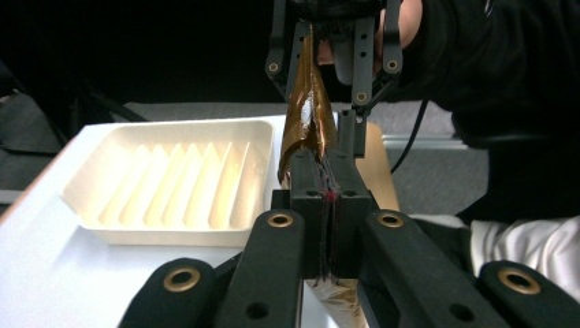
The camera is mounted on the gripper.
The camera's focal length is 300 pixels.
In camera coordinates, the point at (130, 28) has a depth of 1.098 meters.
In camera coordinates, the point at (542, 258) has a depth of 0.305 meters.
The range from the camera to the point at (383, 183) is 0.431 meters.
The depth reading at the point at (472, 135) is 0.376 meters.
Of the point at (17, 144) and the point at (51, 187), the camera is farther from the point at (17, 144).
